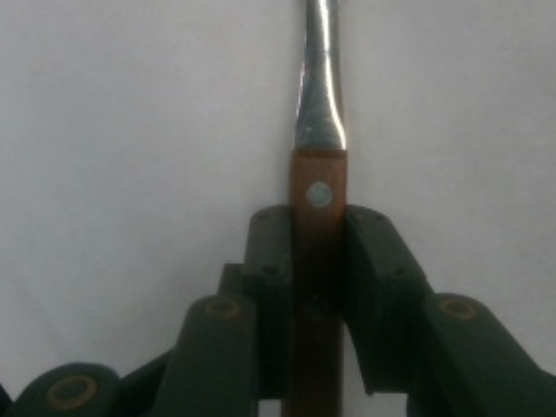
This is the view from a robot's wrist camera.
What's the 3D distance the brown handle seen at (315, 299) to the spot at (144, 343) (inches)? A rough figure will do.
~2 in

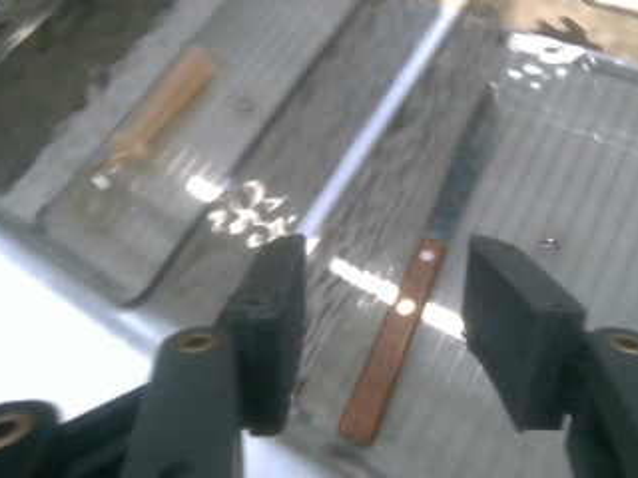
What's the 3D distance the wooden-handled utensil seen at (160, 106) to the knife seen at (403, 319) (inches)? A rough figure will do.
~8 in

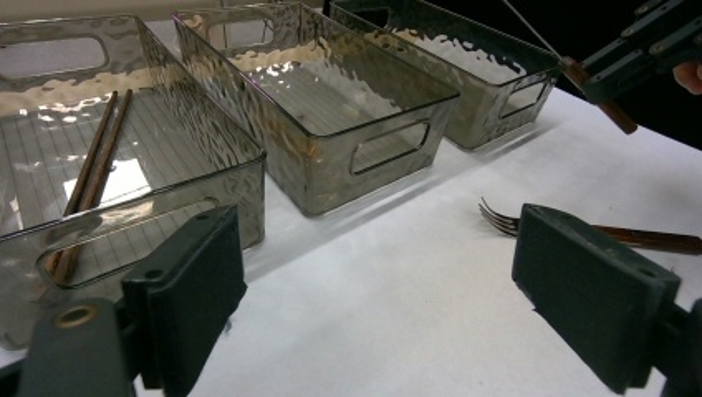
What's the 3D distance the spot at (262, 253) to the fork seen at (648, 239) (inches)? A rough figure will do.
~13 in

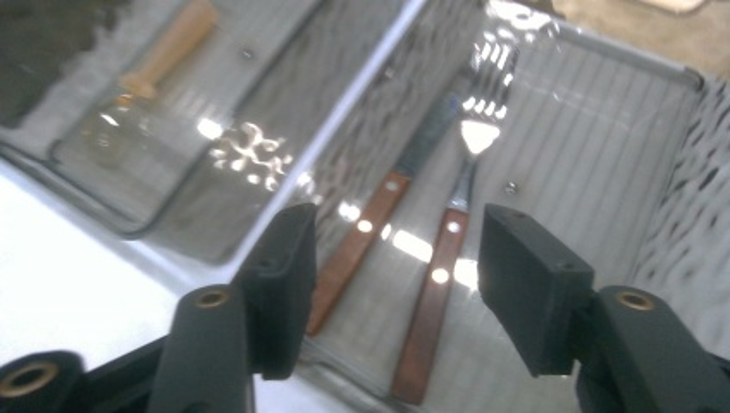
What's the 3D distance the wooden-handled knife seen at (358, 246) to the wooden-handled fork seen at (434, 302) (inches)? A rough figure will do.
~2 in

